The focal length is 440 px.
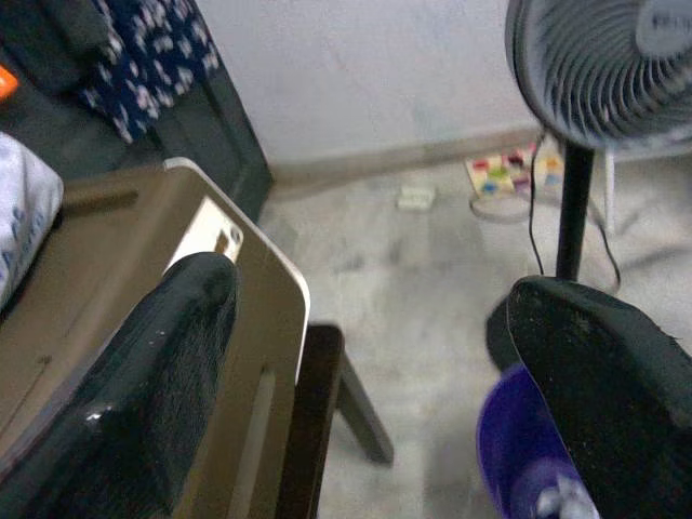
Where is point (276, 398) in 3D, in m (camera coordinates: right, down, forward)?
(-0.062, 0.119, 0.381)

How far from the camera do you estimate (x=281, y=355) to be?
409 mm

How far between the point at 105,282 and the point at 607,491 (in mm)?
294

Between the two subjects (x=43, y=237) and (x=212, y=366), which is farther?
(x=43, y=237)

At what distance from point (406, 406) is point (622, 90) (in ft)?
2.232

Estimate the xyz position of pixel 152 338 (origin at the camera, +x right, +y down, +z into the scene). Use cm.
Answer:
(-2.9, 1.2, 6.5)

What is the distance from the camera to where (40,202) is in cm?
35.9

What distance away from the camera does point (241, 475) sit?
1.057 ft

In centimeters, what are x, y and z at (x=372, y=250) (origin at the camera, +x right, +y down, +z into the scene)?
(6.7, -2.7, 122.0)

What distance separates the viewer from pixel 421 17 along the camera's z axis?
114.2cm

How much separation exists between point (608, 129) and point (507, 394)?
0.359 metres

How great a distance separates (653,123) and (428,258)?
28.21 inches

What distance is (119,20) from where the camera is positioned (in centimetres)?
84.8

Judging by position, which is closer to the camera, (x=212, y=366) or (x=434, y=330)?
(x=212, y=366)

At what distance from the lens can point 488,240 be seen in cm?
114.1

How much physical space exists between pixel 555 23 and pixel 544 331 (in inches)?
16.84

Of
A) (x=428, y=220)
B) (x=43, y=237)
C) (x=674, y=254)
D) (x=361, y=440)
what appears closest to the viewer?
(x=43, y=237)

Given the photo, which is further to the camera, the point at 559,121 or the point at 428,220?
the point at 428,220

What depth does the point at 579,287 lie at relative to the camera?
86mm

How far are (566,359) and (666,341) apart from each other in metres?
0.017

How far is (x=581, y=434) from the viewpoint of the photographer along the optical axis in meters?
0.077

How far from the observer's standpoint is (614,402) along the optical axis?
0.223 feet

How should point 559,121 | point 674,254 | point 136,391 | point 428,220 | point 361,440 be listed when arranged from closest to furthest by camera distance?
point 136,391
point 559,121
point 361,440
point 674,254
point 428,220
